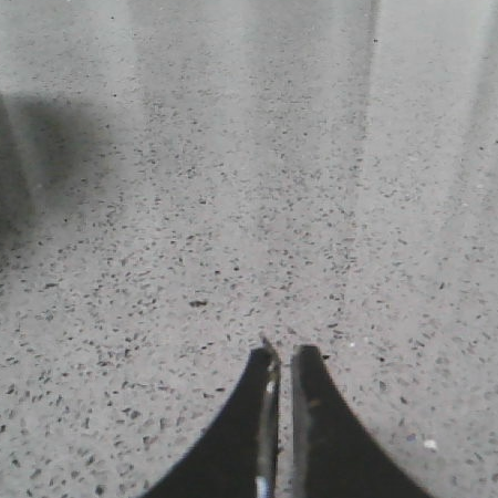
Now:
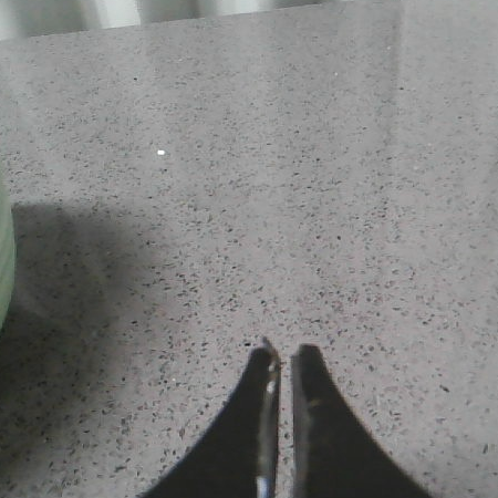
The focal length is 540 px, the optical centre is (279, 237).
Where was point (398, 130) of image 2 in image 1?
[371, 67]
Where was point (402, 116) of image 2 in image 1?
[374, 59]
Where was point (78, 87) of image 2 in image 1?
[53, 19]
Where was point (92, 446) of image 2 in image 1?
[22, 267]
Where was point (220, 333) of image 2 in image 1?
[174, 193]
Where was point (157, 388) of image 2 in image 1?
[101, 228]
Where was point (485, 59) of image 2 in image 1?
[456, 27]
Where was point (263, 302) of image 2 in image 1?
[223, 174]
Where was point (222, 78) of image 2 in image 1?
[201, 22]
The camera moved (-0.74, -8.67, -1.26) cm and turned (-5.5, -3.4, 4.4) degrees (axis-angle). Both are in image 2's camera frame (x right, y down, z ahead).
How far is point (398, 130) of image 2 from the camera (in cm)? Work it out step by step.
In image 1: (371, 67)
Lens distortion: small
Corrected for the turn = (371, 67) rotated by (5.5, 3.4, -4.4) degrees = (392, -3)
Parallax in y = -3 - 130 = -133 px
Pixels from centre = -3 - 237 = -240 px
Depth = (focal length * move down - pixels from centre * move ahead) / parallax = (540 * (-8.67) - (-240) * (-1.26)) / (-133) = (-4681.8 - 302.4) / (-133) = -4984.2 / (-133) = 37.5 cm
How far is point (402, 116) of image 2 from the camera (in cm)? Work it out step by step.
In image 1: (374, 59)
Lens distortion: small
Corrected for the turn = (374, 59) rotated by (5.5, 3.4, -4.4) degrees = (395, -12)
Parallax in y = -12 - 116 = -128 px
Pixels from centre = -12 - 237 = -249 px
Depth = (focal length * move down - pixels from centre * move ahead) / parallax = (540 * (-8.67) - (-249) * (-1.26)) / (-128) = (-4681.8 - 313.74) / (-128) = -4995.54 / (-128) = 39.0 cm
